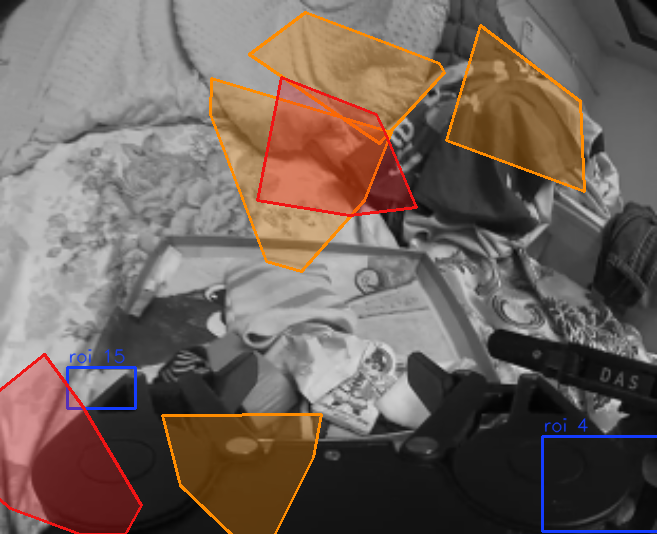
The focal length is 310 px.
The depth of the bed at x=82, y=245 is 11.0 in.
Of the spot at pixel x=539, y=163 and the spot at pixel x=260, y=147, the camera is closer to the spot at pixel x=539, y=163.
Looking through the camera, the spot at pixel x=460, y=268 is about 16.8 in away.
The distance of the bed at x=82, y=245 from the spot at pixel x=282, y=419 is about 12.2 in.
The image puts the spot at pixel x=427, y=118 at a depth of 19.0 in.
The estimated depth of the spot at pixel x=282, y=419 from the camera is 8.7 in.
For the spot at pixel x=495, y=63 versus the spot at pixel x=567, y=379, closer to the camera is the spot at pixel x=567, y=379.
